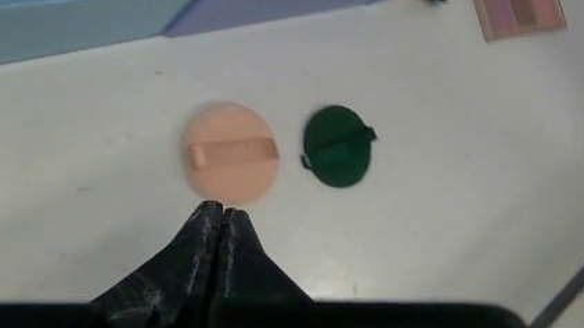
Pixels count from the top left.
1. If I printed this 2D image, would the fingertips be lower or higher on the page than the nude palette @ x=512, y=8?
lower
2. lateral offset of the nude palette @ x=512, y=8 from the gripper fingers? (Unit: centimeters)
right: 23.2 centimetres
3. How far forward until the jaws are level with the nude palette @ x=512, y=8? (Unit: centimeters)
approximately 30.9 centimetres
